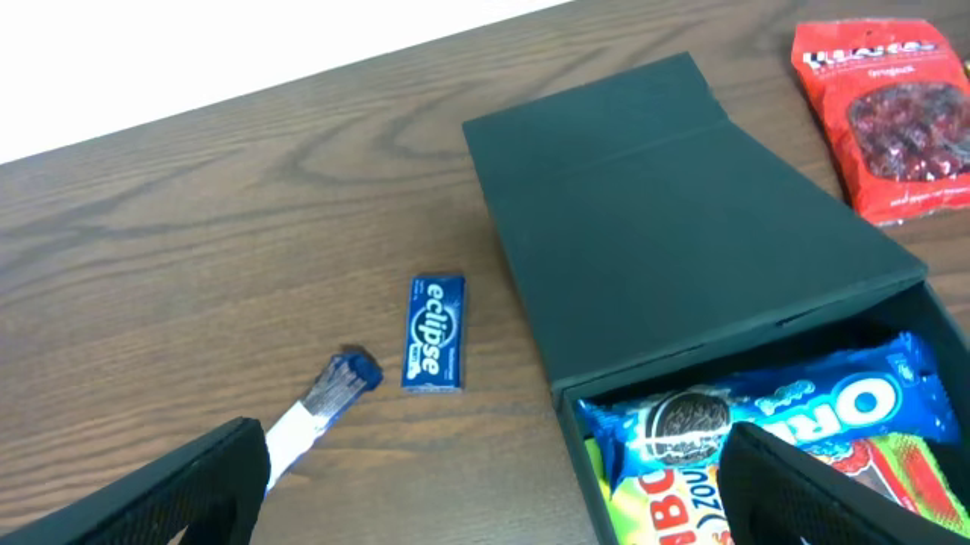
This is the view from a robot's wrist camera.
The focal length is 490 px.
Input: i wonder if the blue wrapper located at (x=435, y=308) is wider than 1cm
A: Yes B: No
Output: A
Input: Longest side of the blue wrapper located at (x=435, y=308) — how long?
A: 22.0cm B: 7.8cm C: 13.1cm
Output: B
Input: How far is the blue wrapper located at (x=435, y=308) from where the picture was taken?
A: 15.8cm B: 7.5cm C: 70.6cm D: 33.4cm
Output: D
